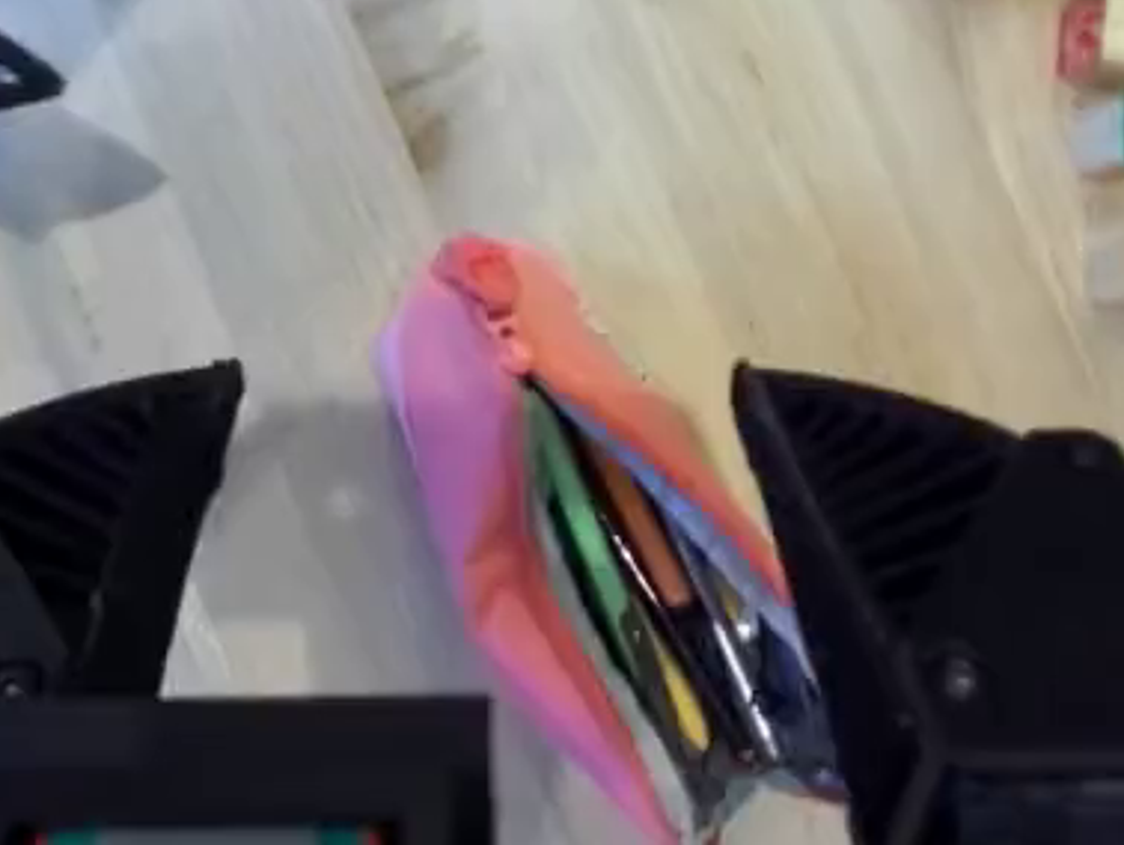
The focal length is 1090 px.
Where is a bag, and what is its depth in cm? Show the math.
Location: (614, 563)
Opposite edges: (463, 605), (720, 482)
Span in pixels = √((720 − 463)² + (605 − 482)²) = 285 px
Real span ≈ 9.4 cm
Distance from the camera = focal length × real span ÷ span in pixels = 1090 × 9.4 ÷ 285 = 36.0 cm
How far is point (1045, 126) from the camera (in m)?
0.463
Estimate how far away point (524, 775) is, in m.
0.418
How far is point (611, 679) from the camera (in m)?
0.365
